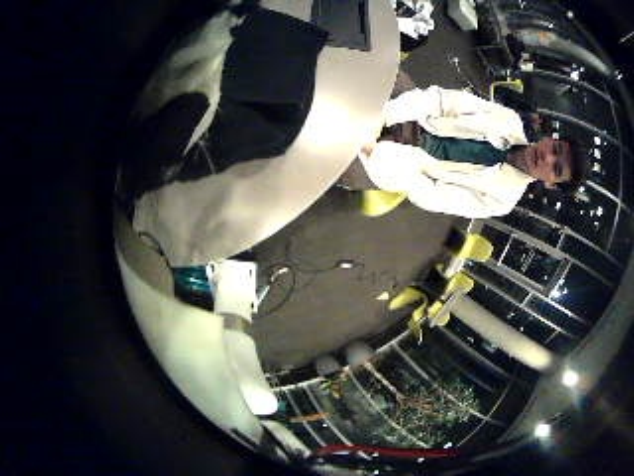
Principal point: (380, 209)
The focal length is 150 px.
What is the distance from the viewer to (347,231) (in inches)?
50.08

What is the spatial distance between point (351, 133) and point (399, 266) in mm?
1950

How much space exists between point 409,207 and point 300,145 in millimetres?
1496

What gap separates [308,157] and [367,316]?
96.49 inches

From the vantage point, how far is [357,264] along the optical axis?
147.8cm

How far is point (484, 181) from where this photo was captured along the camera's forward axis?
449 millimetres

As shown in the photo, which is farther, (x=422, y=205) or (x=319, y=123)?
(x=422, y=205)

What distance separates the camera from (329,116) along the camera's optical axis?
23.7 cm

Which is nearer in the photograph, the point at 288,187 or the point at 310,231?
the point at 288,187

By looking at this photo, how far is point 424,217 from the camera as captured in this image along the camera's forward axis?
6.266 ft

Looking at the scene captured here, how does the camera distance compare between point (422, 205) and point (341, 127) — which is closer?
point (341, 127)

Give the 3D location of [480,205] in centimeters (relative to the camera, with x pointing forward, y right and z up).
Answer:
(48.8, 37.1, 1.6)

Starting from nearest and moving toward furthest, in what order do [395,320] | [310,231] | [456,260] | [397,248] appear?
[310,231] → [397,248] → [395,320] → [456,260]

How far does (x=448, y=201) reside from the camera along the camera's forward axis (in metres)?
0.528

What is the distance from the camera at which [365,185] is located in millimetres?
576

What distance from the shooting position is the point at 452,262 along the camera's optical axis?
308.8 centimetres

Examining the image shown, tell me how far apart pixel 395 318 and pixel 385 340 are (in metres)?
0.694

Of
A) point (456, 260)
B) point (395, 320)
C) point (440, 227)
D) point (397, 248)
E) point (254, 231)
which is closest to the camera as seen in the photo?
point (254, 231)

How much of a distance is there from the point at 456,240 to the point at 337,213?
216.5cm

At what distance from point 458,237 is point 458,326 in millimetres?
2858

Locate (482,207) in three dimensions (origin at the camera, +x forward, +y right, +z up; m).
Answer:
(0.488, 0.381, 0.009)

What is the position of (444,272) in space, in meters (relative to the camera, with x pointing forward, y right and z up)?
(3.121, 1.490, -1.459)

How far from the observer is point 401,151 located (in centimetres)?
51.2
